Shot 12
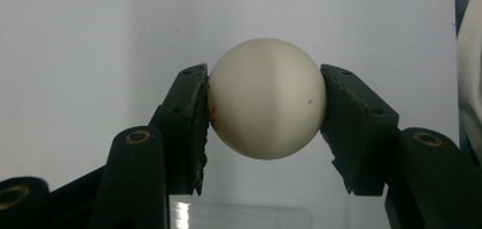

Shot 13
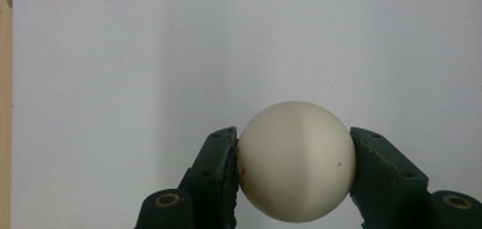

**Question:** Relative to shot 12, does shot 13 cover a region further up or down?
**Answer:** up

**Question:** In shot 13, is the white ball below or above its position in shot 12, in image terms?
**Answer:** below

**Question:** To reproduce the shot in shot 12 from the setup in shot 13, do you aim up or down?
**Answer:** down

